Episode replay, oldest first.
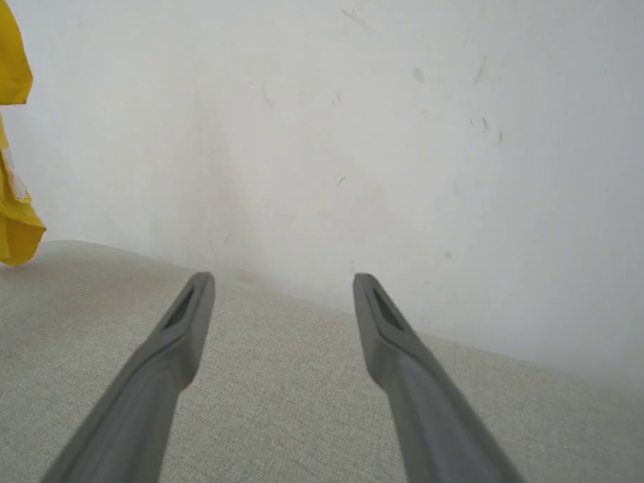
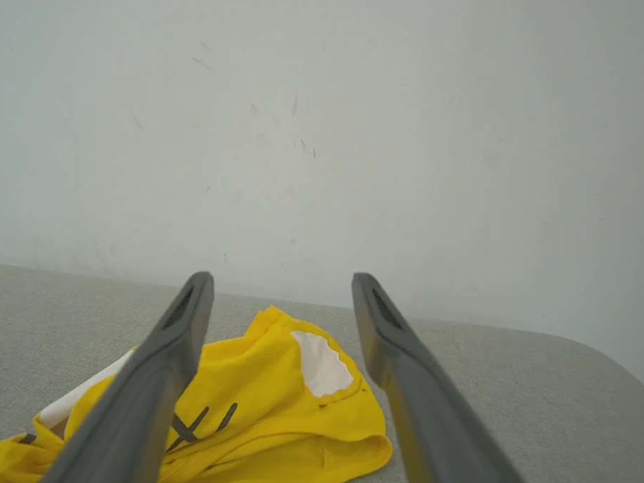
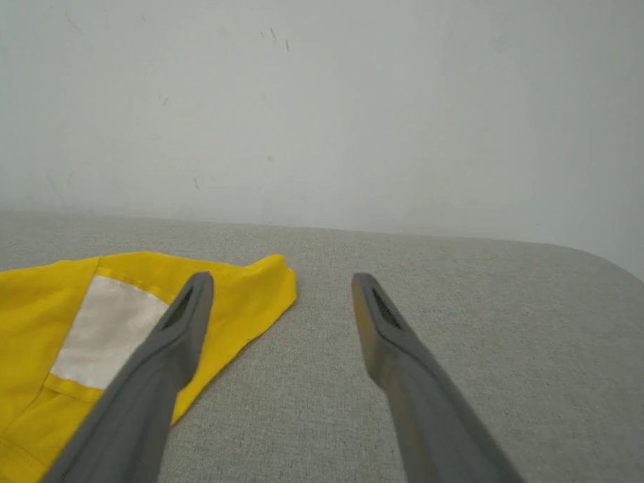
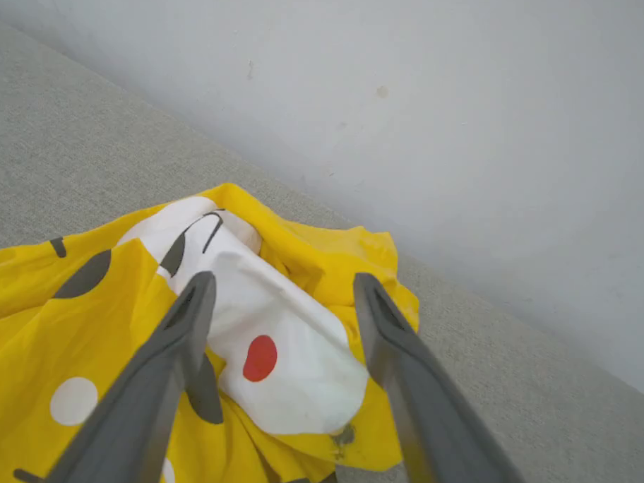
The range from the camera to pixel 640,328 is 0.425m.
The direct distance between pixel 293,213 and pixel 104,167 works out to 0.146m.
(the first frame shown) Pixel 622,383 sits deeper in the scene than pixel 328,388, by 0.176m.
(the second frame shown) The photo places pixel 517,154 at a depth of 0.541m.
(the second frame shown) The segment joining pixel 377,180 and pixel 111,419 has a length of 0.540m.
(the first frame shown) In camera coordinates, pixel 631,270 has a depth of 0.413m.
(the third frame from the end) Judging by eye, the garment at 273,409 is 0.261m from the camera.
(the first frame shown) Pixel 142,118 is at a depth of 0.589m.
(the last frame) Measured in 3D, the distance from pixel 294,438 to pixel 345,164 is 0.300m.
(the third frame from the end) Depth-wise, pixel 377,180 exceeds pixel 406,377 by 0.498m.
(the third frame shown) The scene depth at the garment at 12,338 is 0.175m.
